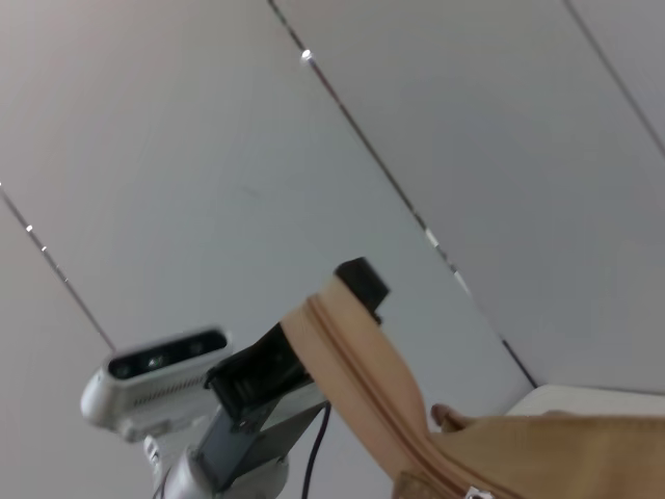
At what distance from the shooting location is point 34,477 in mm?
690

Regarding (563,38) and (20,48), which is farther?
(20,48)

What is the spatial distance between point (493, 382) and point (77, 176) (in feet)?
1.89

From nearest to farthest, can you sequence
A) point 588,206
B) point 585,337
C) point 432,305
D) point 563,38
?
1. point 563,38
2. point 588,206
3. point 585,337
4. point 432,305

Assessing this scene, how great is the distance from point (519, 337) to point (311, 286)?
27.3 centimetres

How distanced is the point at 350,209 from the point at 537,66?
313 millimetres

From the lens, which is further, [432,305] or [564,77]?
[432,305]

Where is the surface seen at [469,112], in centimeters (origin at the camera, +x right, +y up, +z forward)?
(13.5, 14.4, 65.7)

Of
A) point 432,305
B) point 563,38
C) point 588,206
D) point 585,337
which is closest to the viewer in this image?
point 563,38

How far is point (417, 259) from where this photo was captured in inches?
32.41

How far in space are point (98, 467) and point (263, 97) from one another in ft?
1.56

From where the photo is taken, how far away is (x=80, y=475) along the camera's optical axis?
0.70 metres

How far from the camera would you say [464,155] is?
2.285 feet

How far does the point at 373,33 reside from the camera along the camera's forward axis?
0.70m

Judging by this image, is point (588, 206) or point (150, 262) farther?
point (150, 262)

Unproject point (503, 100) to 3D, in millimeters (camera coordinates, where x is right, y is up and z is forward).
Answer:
(159, 146, 614)

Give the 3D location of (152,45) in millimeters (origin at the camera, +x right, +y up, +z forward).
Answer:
(-226, 248, 765)

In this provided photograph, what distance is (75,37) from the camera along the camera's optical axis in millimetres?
743

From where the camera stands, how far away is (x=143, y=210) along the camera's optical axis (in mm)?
745

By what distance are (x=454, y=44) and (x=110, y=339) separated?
49.3 centimetres

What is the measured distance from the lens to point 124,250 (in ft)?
2.41

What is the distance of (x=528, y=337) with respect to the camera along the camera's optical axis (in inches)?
31.17

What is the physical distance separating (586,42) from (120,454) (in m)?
0.63
